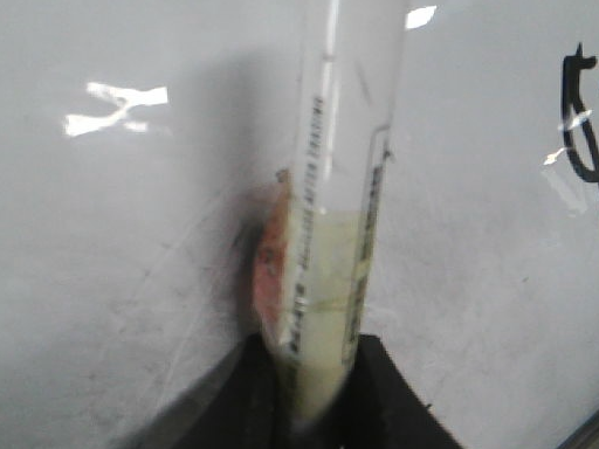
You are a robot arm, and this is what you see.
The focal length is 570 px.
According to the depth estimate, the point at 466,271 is 15 cm from the camera.
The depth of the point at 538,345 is 18 cm.
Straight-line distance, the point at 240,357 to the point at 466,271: 7 cm.
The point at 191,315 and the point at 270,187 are 3 cm apart.
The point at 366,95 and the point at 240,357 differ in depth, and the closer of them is the point at 366,95.
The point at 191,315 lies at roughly 10 cm from the camera.
